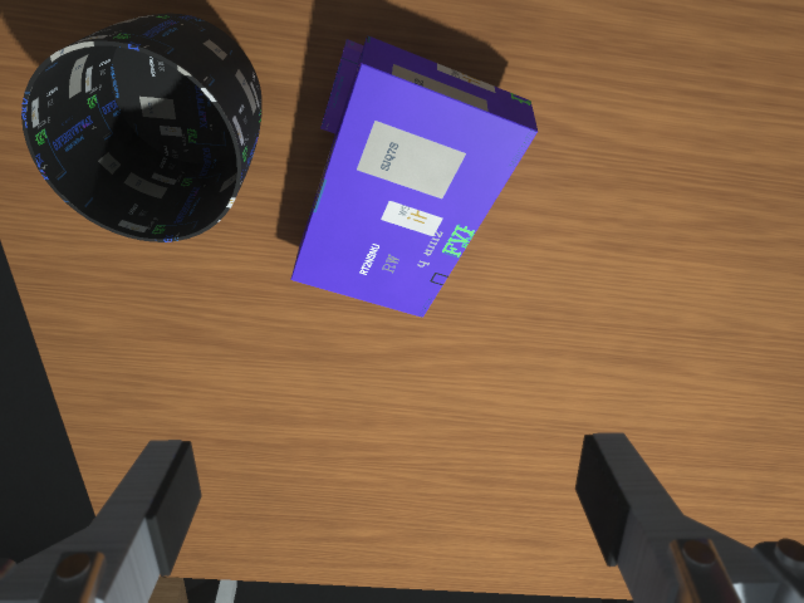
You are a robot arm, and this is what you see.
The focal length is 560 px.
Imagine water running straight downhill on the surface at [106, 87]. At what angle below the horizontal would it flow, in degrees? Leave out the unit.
80
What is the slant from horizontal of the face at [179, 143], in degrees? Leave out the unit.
0
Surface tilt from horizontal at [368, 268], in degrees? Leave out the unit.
10
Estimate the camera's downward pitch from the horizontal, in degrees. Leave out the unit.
52
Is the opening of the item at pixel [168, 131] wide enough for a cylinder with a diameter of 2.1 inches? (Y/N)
Y
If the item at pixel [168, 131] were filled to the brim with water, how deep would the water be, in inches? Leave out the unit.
3.4
